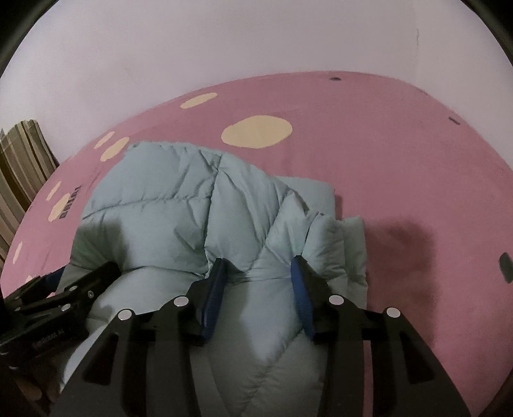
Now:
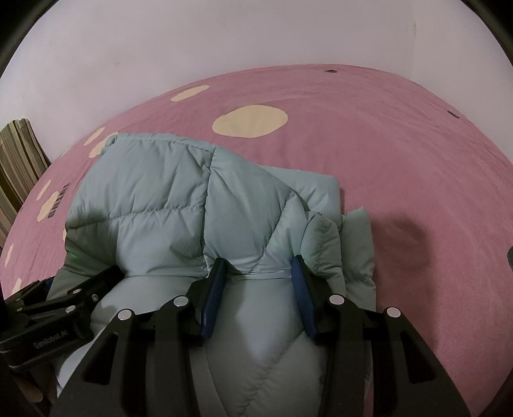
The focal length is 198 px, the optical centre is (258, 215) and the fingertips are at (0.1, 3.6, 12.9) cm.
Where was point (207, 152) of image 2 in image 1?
[216, 155]
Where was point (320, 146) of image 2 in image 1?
[322, 158]
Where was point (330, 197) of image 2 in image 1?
[327, 202]
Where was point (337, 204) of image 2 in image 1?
[333, 209]
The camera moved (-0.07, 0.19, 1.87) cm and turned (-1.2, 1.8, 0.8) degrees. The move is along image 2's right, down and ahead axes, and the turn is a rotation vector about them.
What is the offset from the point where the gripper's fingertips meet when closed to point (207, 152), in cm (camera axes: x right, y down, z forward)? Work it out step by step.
Match in image 1: (216, 155)
Lens distortion: too large to triangulate
Depth ≈ 11.8 cm
Right of the camera ≈ -3.3 cm
Down from the camera ≈ -4.0 cm
From the fingertips = (right, down, depth) - fingertips = (-3.3, -4.0, 11.8) - (0.1, 3.6, 12.9) = (-3.4, -7.6, -1.1) cm
Would the fingertips close on that exact spot? no
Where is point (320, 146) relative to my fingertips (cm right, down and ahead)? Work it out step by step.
Match in image 1: (322, 158)
Lens distortion: small
Without the rotation = (322, 158) rotated by (1.2, -1.8, -0.8) degrees = (315, 153)
Shift in y = 153 - 146 = 7 px, too small to triangulate
Depth ≈ 18.9 cm
Right of the camera ≈ 6.4 cm
Down from the camera ≈ -7.1 cm
From the fingertips = (right, down, depth) - fingertips = (6.4, -7.1, 18.9) - (0.1, 3.6, 12.9) = (6.3, -10.7, 6.0) cm
Would the fingertips close on that exact spot? no
